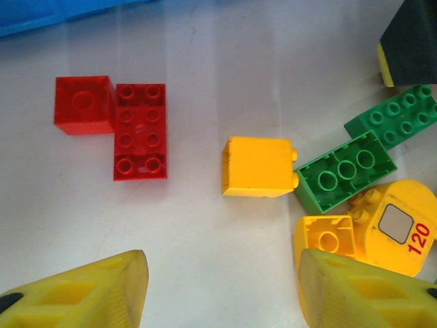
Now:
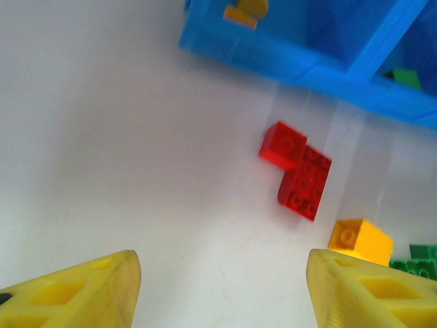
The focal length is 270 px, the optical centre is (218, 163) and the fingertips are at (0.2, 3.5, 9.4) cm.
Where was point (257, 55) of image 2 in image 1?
out of view
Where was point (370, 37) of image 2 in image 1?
out of view
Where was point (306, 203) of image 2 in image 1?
[142, 160]
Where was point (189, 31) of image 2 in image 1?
out of view
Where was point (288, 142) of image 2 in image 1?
[84, 98]
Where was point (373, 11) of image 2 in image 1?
out of view
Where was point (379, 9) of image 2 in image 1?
out of view
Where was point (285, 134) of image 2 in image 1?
[74, 91]
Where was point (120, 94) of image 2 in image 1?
out of view
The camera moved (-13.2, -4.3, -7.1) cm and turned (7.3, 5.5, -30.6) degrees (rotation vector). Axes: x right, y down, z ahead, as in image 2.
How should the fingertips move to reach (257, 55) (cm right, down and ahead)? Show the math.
Match in image 1: out of view, so can't triangulate
Depth by eye ≈ 21.9 cm
Right of the camera = (x - centre x) · depth / focal length = (257 - 218) · 21.9 / 270 = 3.2 cm
Down from the camera = (y - centre y) · depth / focal length = (55 - 163) · 21.9 / 270 = -8.8 cm
Offset = (right, down, depth) - fingertips = (3.2, -8.8, 21.9) - (0.2, 3.5, 9.4) = (3.0, -12.3, 12.5) cm
Between the fingers? no
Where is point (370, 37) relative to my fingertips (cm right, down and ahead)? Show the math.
Match in image 1: out of view, so can't triangulate
Depth by eye ≈ 21.0 cm
Right of the camera ≈ 12.0 cm
Down from the camera ≈ -9.9 cm
Offset = (right, down, depth) - fingertips = (12.0, -9.9, 21.0) - (0.2, 3.5, 9.4) = (11.8, -13.4, 11.6) cm
Between the fingers? no
